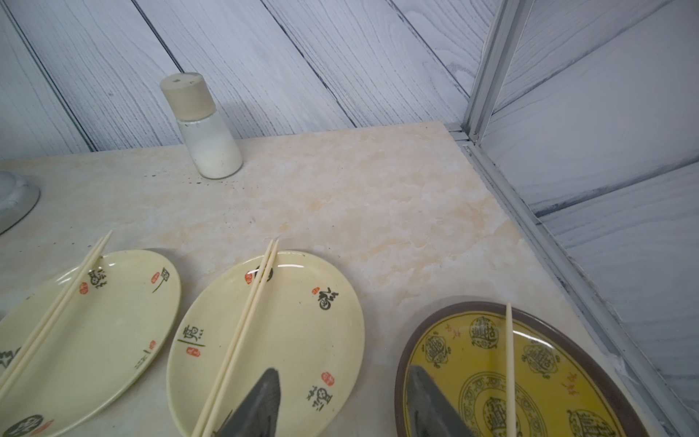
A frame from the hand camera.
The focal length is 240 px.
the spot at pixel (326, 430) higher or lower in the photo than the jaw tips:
lower
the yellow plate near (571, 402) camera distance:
0.16 m
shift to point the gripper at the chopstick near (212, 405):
0.09 m to the left / 0.09 m down
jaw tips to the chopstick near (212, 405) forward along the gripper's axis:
0.04 m
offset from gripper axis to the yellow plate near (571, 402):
0.15 m to the right / 0.08 m down
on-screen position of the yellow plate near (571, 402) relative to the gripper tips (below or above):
below
